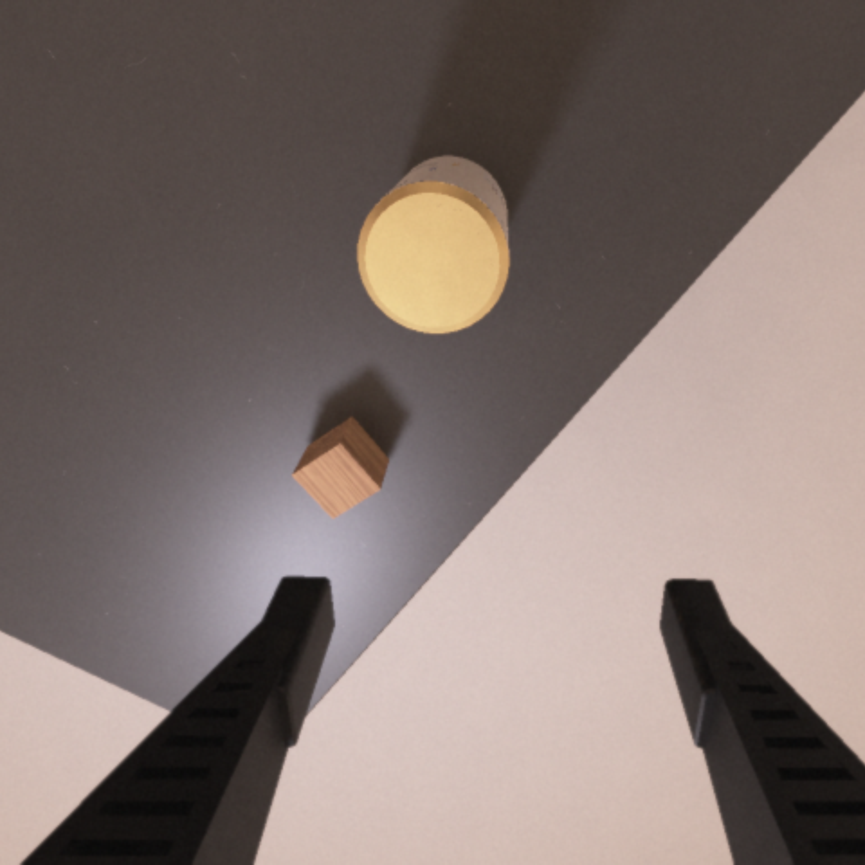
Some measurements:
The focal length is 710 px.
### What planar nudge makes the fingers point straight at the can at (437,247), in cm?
left: 2.7 and up: 4.0

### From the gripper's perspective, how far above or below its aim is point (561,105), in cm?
up: 9.6

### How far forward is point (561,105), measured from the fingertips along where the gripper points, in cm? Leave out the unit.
31.0

